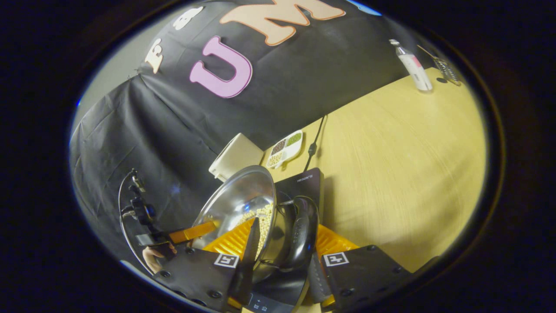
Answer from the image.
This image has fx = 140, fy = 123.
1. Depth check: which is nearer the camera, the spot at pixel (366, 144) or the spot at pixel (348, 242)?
spot at pixel (348, 242)
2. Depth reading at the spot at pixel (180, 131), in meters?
0.634
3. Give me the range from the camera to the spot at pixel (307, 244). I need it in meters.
0.083
